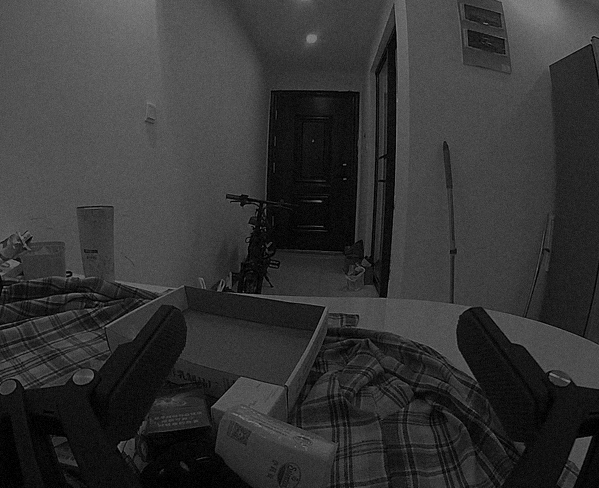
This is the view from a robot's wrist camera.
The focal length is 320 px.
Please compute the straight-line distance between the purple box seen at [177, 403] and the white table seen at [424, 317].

16.6 inches

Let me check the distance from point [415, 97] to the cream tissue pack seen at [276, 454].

64.5 inches

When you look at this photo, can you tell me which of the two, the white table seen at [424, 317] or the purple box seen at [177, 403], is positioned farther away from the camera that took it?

The white table

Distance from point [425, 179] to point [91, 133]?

59.3 inches

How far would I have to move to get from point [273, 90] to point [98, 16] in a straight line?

137.5 inches

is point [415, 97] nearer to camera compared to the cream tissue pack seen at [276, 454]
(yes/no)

No

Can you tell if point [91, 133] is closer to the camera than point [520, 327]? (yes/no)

No

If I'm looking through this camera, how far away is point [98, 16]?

31.0 inches

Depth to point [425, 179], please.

58.5 inches

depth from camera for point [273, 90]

158.1 inches

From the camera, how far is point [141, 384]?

3.1 inches

